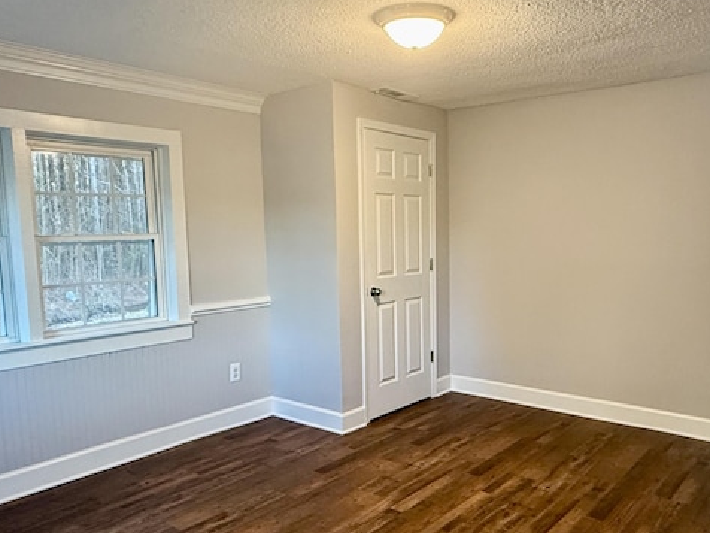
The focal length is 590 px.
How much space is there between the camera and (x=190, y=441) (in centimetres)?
391

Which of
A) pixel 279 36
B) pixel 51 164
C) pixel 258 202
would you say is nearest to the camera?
pixel 279 36

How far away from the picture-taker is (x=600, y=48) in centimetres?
303

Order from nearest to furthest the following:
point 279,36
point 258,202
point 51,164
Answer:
point 279,36 → point 51,164 → point 258,202

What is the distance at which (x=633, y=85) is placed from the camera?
12.3ft

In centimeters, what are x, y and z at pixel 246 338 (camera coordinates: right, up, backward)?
(-76, -51, -423)

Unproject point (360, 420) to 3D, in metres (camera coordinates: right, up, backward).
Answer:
(0.04, -1.06, -4.06)

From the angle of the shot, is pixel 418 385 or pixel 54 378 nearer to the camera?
pixel 54 378

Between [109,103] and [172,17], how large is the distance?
1.10m

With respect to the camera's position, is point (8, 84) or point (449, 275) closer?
point (8, 84)

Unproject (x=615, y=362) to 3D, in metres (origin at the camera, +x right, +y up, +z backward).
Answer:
(1.79, -0.65, -3.93)

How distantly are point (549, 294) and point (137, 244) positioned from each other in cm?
282

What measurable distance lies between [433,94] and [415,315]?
1608 millimetres

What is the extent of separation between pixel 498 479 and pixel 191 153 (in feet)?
8.95

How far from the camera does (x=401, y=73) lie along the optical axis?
11.8 feet

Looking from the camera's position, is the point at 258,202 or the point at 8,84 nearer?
the point at 8,84

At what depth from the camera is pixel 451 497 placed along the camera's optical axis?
2.95 meters

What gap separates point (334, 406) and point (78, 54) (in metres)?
2.53

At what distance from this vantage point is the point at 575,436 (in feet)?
12.2

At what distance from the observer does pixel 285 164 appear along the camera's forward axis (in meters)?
4.12

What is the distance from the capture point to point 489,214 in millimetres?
4537

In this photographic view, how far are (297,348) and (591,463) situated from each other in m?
2.06

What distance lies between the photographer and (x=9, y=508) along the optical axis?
10.1 ft
